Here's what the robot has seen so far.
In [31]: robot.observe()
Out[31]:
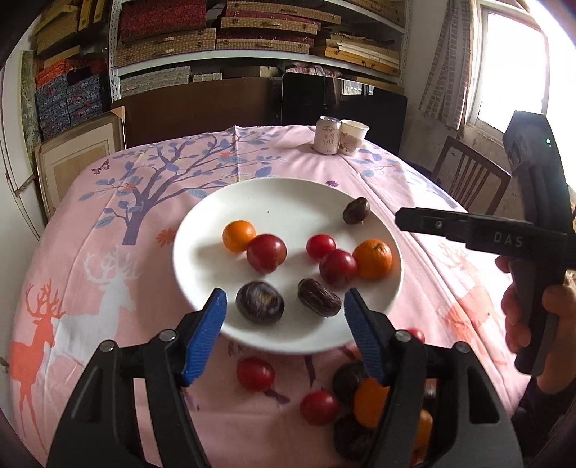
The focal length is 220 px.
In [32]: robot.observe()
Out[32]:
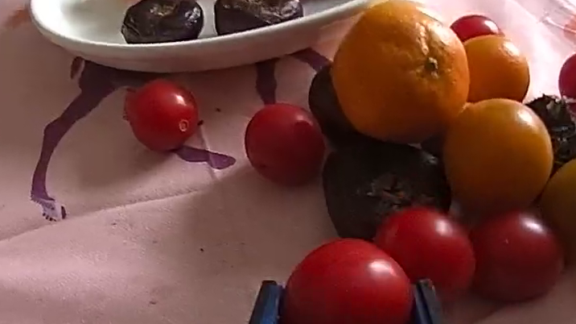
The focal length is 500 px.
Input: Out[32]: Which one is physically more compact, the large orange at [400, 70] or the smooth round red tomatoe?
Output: The smooth round red tomatoe
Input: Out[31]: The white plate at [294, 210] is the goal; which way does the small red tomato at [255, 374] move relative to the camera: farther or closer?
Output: Farther
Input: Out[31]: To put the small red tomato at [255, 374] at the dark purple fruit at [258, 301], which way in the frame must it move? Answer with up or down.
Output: Up
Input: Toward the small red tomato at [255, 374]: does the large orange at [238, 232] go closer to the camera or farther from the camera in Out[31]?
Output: Closer
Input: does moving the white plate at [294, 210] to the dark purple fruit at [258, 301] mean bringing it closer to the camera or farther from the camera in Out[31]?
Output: Closer
